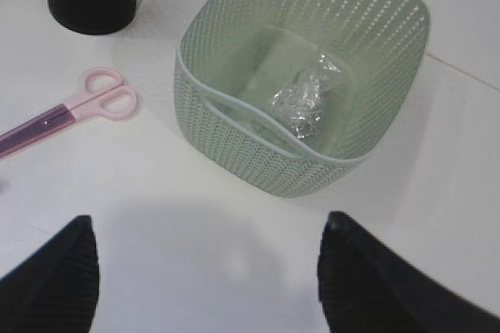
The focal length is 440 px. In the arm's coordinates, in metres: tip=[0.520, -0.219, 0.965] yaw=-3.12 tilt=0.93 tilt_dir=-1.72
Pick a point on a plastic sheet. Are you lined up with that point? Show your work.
Plastic sheet: pixel (306, 101)
Spot straight below the gripper: (135, 309)
Gap right in the picture ≈ 0.123 m
Gap up in the picture ≈ 0.152 m
Picture right, in the arm's axes = (cos(yaw), sin(yaw)) = (cos(-3.12), sin(-3.12)) = (-1.000, -0.022)
Picture up, in the arm's axes = (-sin(yaw), cos(yaw)) = (0.022, -1.000)
Move = gap right × picture right + gap up × picture up = 0.123 × (-1.000, -0.022) + 0.152 × (0.022, -1.000) = (-0.120, -0.155) m
Target = tip + move = (0.520, -0.219) + (-0.120, -0.155) = (0.400, -0.374) m
Length of the move = √((-0.120)² + (-0.155)²) = 0.196 m
Lined up (within 0.02 m)? 0.196 ≥ 0.02, so no
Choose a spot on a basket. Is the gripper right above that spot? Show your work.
Basket: pixel (228, 137)
Spot straight below the gripper: (135, 309)
Gap right in the picture ≈ 0.051 m
Gap up in the picture ≈ 0.103 m
Picture right, in the arm's axes = (cos(yaw), sin(yaw)) = (cos(-3.12), sin(-3.12)) = (-1.000, -0.022)
Picture up, in the arm's axes = (-sin(yaw), cos(yaw)) = (0.022, -1.000)
Move = gap right × picture right + gap up × picture up = 0.051 × (-1.000, -0.022) + 0.103 × (0.022, -1.000) = (-0.049, -0.104) m
Target = tip + move = (0.520, -0.219) + (-0.049, -0.104) = (0.471, -0.323) m
Length of the move = √((-0.049)² + (-0.104)²) = 0.115 m
Lined up (within 0.02 m)? 0.115 ≥ 0.02, so no
